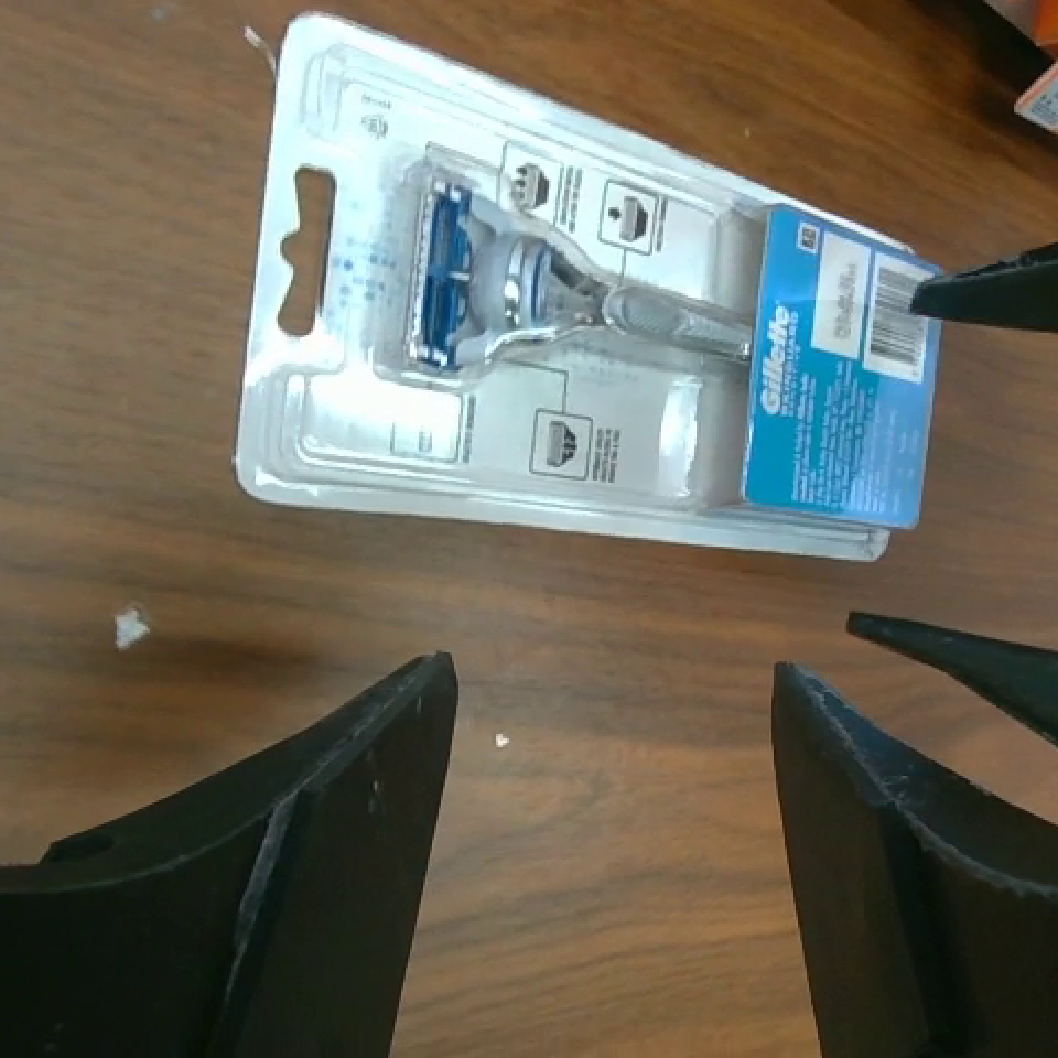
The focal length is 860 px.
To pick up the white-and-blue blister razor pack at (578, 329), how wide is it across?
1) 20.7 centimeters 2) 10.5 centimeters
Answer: 2
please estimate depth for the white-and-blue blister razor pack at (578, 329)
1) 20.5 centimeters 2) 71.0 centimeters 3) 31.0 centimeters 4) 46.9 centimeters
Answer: 1
